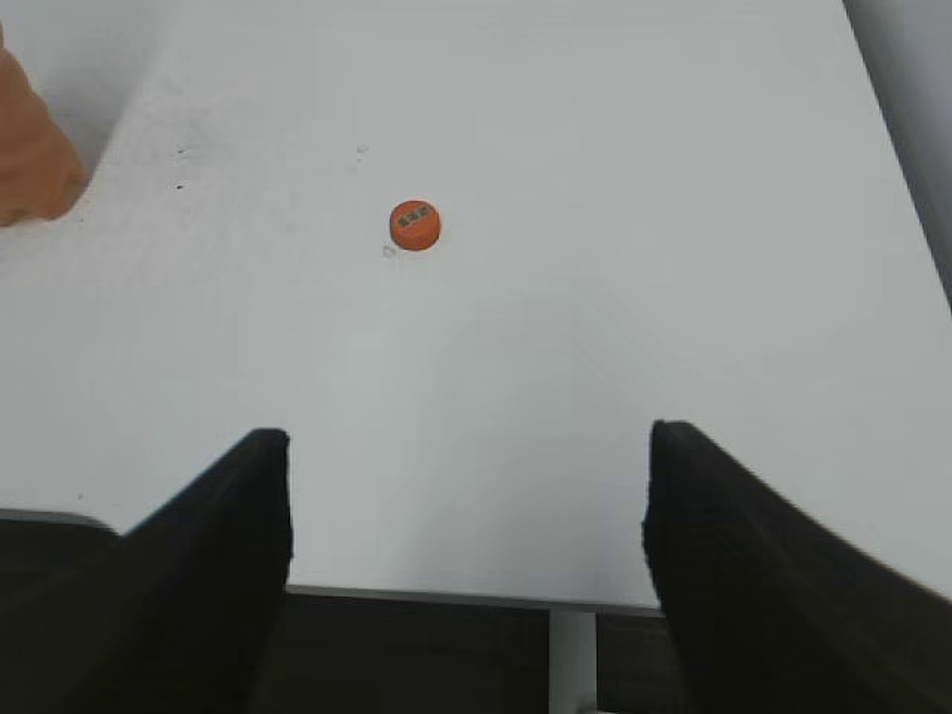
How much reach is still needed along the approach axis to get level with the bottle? About 30.2 cm along the axis.
